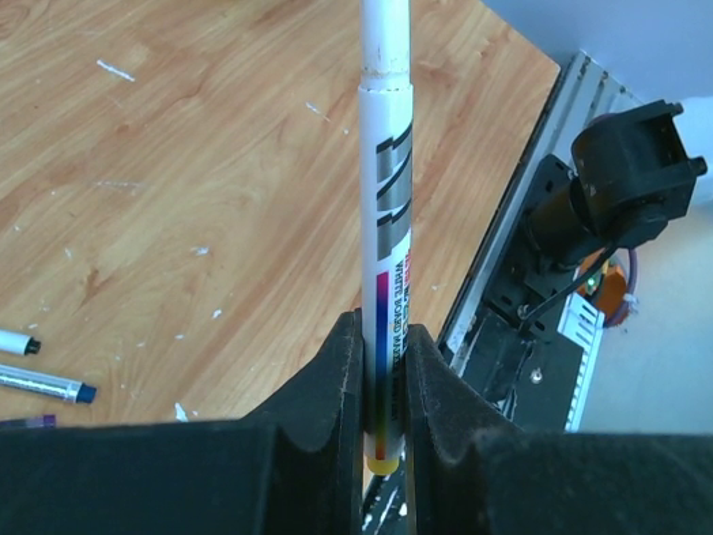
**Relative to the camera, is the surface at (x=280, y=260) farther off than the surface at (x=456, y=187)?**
No.

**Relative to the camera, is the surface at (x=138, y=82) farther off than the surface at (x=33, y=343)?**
Yes.

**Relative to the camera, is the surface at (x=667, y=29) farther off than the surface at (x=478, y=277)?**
Yes.

